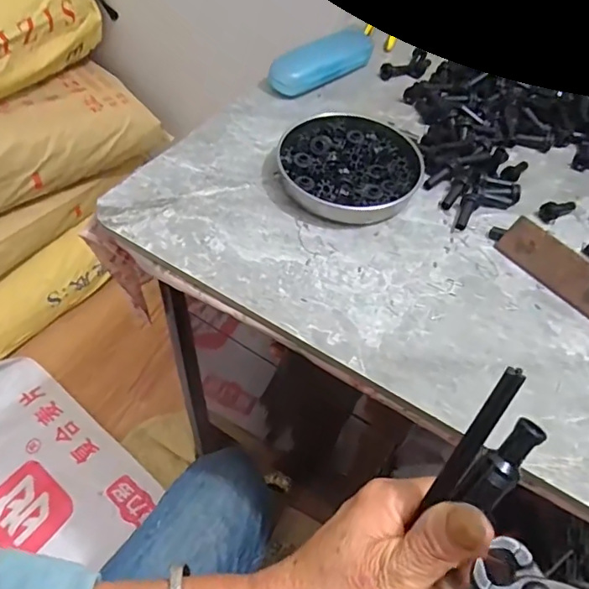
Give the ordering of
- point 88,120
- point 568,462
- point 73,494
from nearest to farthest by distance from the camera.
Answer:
point 568,462 < point 73,494 < point 88,120

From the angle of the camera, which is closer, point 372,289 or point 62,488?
point 372,289

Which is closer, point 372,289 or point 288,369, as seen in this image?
point 372,289

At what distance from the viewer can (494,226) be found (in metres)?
0.50

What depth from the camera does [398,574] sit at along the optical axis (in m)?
0.23

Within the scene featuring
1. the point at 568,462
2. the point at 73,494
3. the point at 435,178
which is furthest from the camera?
the point at 73,494

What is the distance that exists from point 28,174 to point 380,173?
2.761ft

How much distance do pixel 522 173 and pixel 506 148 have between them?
0.133 feet

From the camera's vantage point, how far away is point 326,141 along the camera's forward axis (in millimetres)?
518

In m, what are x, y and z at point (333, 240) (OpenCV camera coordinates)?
(0.036, -0.050, 0.478)

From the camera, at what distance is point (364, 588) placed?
0.23 metres

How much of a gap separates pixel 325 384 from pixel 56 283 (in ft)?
2.25

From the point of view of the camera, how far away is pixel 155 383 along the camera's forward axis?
3.962 feet

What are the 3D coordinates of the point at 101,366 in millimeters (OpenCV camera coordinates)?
(-471, 175, 1270)

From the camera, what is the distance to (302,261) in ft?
1.50

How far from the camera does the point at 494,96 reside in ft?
2.05

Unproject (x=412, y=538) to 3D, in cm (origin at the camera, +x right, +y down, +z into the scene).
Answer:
(5.2, 10.7, 23.0)

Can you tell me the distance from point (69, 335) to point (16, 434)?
0.26m

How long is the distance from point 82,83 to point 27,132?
0.732ft

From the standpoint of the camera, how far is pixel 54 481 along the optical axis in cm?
107.1

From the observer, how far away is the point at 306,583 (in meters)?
0.24

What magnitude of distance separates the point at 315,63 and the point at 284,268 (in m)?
0.31

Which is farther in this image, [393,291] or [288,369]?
[288,369]
